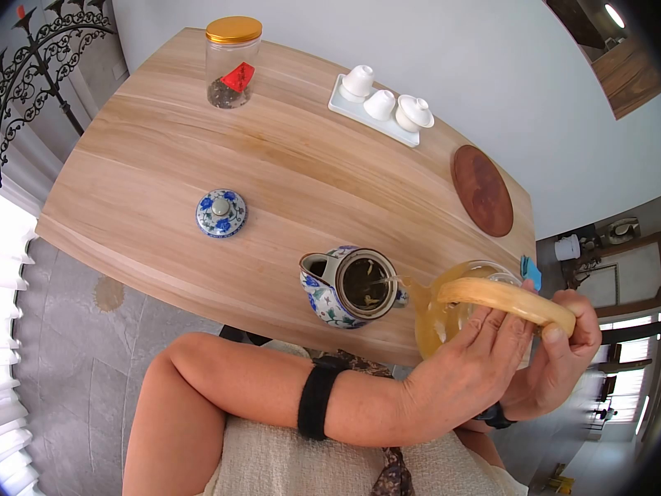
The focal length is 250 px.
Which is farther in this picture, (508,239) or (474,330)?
(508,239)

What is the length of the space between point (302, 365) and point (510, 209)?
2.233 ft

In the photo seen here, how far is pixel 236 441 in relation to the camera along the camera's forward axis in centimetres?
15.2

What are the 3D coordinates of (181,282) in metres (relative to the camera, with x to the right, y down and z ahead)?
(-0.200, 0.046, 0.297)

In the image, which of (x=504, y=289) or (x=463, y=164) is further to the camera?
(x=463, y=164)

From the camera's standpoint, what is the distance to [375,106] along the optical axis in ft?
1.488

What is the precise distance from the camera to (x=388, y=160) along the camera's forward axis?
46.9cm

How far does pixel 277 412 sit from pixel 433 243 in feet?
1.314

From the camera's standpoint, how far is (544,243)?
1873 mm

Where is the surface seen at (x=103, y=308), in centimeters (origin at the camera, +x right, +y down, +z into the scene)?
(-94.9, 25.4, 72.0)

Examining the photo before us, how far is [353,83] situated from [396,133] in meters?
0.137

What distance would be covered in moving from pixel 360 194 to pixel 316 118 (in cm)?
16.7

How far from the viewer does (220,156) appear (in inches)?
13.76

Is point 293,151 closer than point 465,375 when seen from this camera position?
No

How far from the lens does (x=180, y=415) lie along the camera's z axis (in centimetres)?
14.0

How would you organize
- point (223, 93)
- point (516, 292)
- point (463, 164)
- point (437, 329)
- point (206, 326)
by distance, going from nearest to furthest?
point (516, 292) < point (437, 329) < point (223, 93) < point (463, 164) < point (206, 326)

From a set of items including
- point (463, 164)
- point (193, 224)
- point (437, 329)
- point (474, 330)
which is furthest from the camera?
point (463, 164)

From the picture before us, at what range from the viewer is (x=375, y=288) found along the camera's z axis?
32.4cm

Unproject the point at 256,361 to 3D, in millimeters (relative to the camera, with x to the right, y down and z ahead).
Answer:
(-59, 94, 188)

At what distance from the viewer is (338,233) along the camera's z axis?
0.390 meters

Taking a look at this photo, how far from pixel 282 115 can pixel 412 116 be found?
257 millimetres

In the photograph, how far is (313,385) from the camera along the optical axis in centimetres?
17.0

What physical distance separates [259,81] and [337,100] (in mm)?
160
